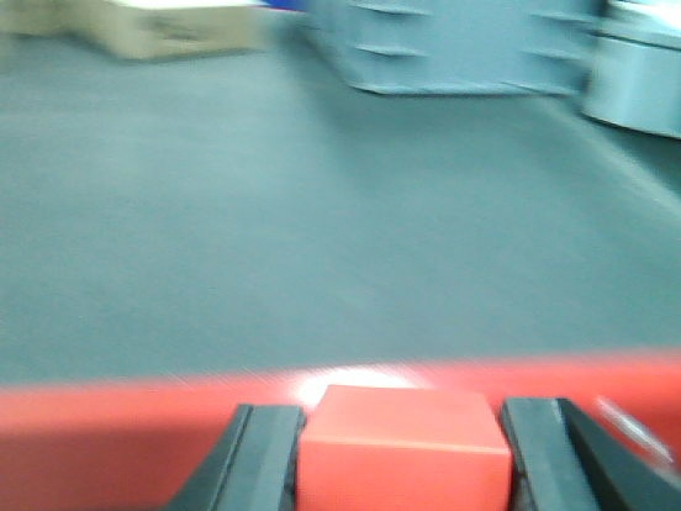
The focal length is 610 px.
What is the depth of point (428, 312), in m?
0.54
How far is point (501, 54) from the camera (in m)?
1.04
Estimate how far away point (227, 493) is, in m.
0.08
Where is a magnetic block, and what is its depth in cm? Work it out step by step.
Location: (404, 493)
Opposite edges: (296, 488), (508, 488)
Size in the image = 508 − 296 = 212 px
True size ≈ 3.1 cm
Distance from the camera = focal length × true size / size in the image = 610 × 3.1 / 212 = 8.9 cm
